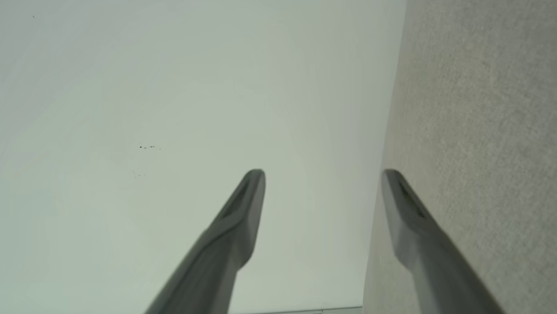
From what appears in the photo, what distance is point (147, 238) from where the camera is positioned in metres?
0.92

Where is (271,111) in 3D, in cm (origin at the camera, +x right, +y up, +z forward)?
(-1.4, 10.2, 66.6)

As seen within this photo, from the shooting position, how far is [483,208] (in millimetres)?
178

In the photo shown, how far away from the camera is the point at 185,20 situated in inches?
22.82

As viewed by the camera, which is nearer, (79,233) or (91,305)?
(79,233)

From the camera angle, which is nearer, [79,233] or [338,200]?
[338,200]

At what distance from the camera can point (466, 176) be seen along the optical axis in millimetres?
196

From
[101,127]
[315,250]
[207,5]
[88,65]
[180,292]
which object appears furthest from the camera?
[315,250]

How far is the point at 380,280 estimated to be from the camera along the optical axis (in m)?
0.45

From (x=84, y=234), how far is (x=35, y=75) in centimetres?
48.4

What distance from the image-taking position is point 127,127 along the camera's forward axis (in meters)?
0.72

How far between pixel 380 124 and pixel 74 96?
0.67 m

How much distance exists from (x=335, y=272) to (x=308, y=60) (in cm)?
71.9

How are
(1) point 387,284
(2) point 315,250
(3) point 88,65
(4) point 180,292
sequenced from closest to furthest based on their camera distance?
(4) point 180,292
(1) point 387,284
(3) point 88,65
(2) point 315,250

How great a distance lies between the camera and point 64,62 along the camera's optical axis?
2.092 ft

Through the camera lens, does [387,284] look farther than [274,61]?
No

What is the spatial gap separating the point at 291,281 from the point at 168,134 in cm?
64.1

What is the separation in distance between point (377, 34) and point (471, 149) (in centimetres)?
43.4

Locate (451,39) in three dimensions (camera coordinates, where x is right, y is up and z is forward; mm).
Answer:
(139, 95, 218)

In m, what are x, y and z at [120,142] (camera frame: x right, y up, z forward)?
(-0.368, 0.034, 0.740)

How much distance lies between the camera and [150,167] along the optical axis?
2.547 feet

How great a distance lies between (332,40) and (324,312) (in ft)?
3.29

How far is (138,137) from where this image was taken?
730mm
